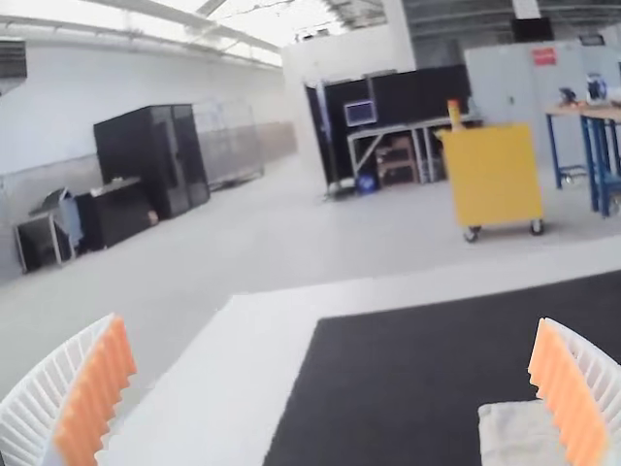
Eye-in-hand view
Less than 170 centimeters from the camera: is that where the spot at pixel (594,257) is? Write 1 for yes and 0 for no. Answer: 1
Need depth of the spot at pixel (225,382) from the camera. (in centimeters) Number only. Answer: 75.5
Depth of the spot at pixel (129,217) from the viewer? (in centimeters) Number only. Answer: 572.0
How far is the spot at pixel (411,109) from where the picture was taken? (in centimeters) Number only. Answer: 648.5
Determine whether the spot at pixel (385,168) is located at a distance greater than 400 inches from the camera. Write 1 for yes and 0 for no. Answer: 0
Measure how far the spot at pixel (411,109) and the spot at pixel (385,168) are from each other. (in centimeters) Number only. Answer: 84.2
